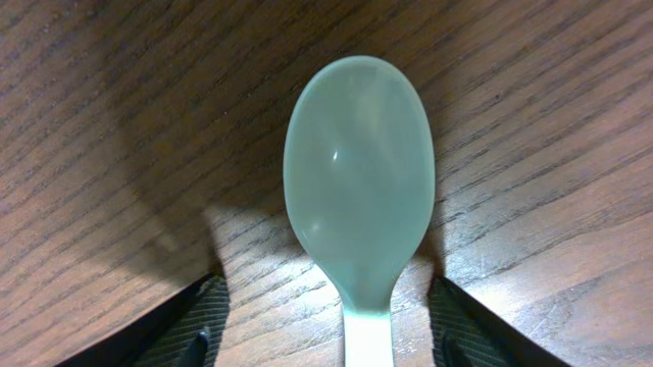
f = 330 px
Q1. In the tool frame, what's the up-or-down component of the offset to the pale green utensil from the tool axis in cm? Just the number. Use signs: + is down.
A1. -4

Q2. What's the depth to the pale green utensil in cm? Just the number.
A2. 7

